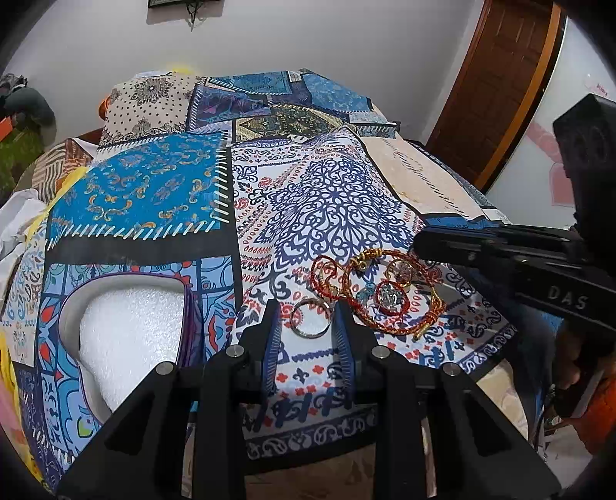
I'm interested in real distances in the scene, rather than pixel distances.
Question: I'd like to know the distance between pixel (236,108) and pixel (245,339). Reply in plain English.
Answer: Roughly 0.596 m.

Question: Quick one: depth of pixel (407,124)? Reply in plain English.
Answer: Close to 1.807 m.

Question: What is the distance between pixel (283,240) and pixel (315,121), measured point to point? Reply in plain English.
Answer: They're about 0.368 m apart.

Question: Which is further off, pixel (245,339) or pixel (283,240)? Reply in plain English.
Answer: It's pixel (283,240).

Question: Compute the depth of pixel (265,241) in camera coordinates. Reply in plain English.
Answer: It's 0.180 m away.

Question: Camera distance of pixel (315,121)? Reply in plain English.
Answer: Maybe 0.426 m.

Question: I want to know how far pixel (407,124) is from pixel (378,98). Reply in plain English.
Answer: Estimated: 0.482 m.

